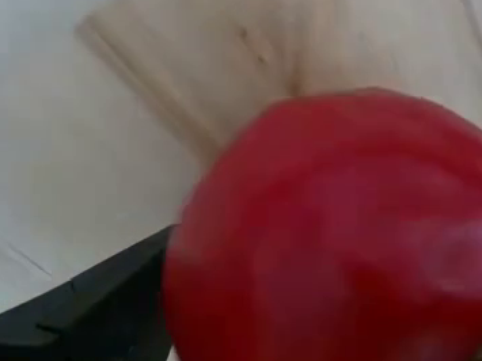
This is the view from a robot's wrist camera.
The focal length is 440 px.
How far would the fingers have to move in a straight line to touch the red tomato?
4.5 cm
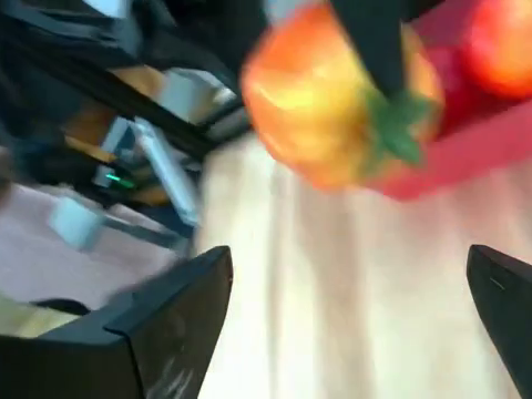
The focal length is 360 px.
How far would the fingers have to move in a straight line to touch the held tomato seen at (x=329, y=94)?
5.9 cm
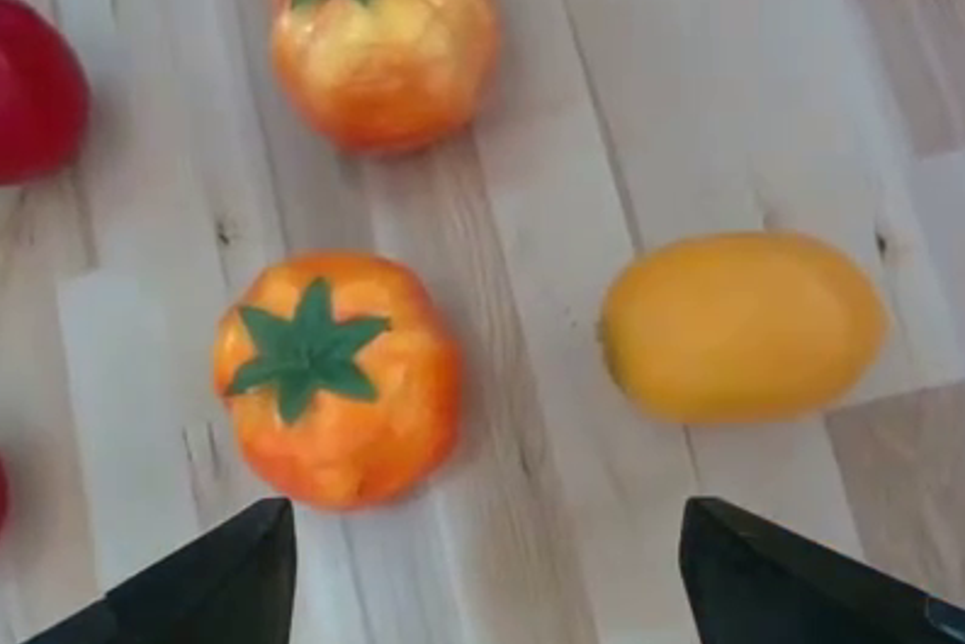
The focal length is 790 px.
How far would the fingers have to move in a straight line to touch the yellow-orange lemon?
13.6 cm
